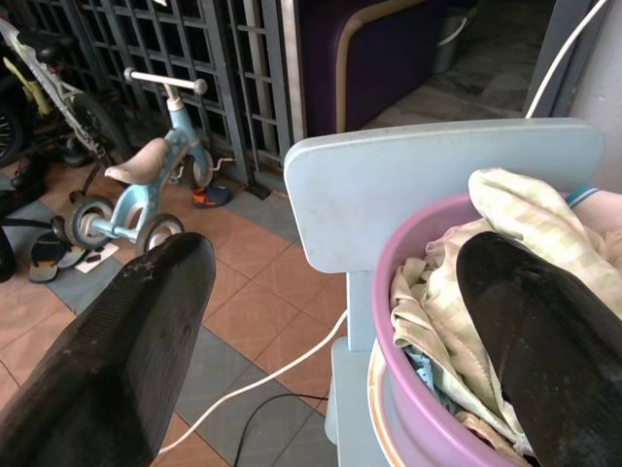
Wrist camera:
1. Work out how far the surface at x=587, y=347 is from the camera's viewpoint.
Around 6.0 centimetres.
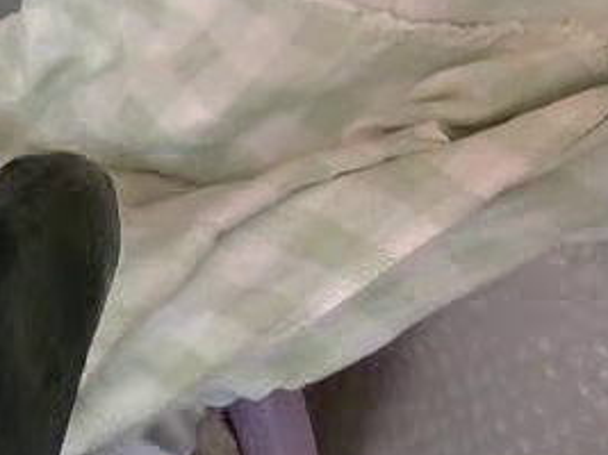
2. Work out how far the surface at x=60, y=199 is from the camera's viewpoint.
Around 9.2 centimetres.
